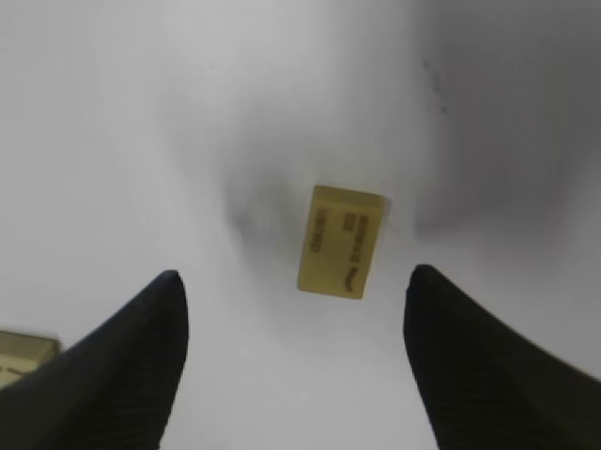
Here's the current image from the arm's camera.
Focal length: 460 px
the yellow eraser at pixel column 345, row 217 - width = 0.020 m
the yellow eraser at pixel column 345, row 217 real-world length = 0.032 m
